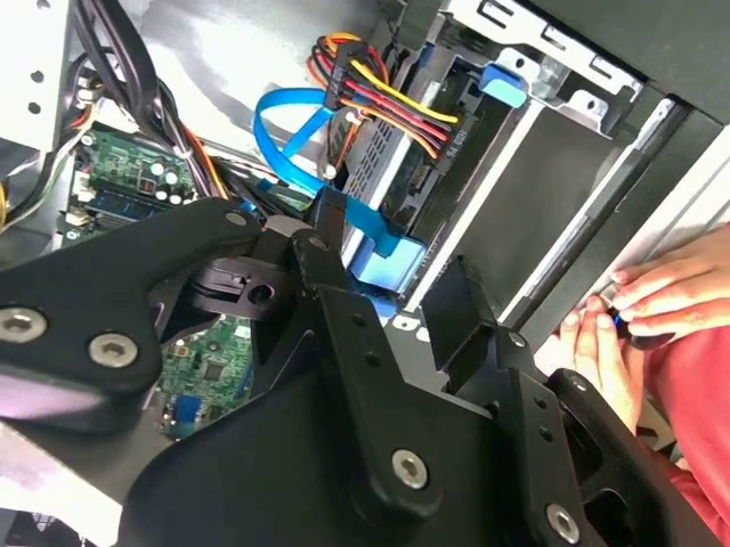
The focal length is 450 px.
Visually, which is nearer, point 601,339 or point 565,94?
point 565,94

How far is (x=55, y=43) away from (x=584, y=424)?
0.178 meters

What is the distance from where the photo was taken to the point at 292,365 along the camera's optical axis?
0.095 metres

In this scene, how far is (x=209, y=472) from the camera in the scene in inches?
2.33

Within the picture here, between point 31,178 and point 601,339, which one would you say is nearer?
point 31,178

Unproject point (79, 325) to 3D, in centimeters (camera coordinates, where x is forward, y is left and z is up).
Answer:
(6.5, 4.1, -0.8)

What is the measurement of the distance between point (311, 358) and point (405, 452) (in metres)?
0.029

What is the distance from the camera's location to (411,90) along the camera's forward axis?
7.60 inches

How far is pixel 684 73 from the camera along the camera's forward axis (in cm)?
15.6

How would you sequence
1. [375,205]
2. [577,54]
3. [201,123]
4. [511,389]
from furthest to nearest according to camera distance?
[201,123] → [375,205] → [577,54] → [511,389]

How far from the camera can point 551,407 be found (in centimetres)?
9.5

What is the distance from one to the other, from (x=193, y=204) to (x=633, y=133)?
0.160 meters

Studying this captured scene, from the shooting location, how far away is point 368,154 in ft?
0.730

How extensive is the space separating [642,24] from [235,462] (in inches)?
6.78

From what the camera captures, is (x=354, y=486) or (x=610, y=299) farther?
(x=610, y=299)

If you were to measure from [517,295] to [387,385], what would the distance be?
15.0 cm

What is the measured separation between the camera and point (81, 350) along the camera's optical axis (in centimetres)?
6.2

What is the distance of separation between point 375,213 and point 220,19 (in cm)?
20.2

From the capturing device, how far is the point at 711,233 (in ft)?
1.408

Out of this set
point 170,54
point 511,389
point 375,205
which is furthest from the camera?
point 170,54

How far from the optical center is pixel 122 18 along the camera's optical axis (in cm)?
16.2

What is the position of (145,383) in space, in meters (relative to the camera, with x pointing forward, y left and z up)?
(0.064, 0.031, -0.016)

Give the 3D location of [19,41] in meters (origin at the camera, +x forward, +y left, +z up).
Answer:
(0.129, 0.099, 0.066)
